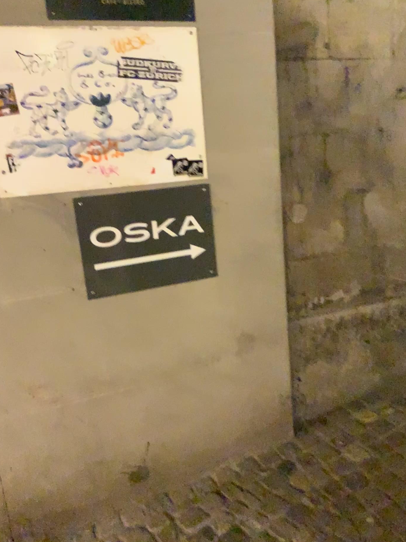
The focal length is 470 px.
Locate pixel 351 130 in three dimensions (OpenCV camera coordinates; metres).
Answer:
(0.71, -0.67, 2.23)

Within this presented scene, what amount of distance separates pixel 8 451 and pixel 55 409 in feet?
0.76

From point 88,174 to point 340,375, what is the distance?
5.31ft

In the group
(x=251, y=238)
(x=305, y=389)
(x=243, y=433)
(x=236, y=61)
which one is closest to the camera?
(x=236, y=61)

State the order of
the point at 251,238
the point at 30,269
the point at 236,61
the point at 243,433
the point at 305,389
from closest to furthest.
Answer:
the point at 30,269 < the point at 236,61 < the point at 251,238 < the point at 243,433 < the point at 305,389

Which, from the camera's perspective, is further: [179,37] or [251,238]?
[251,238]

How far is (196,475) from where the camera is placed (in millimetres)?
2159

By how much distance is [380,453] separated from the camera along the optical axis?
213 centimetres

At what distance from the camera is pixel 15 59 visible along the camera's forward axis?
1.60m

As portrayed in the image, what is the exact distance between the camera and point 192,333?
2.03 metres

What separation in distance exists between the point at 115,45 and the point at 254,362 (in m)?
1.44

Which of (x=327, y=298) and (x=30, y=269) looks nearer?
(x=30, y=269)

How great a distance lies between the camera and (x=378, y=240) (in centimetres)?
240

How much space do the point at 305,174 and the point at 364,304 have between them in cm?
76

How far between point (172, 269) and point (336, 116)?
1.06 meters

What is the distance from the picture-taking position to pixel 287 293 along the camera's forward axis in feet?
7.18

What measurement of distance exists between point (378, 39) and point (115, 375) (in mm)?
1933

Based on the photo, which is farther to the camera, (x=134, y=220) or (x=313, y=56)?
(x=313, y=56)

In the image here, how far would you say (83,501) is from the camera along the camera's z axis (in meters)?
1.99

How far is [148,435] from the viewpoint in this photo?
80.2 inches

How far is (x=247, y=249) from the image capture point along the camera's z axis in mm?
2047

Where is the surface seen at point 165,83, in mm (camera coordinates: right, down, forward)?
(-142, -715, 1784)

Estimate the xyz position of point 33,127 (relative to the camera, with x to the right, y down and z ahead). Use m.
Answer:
(-0.60, -0.51, 1.65)
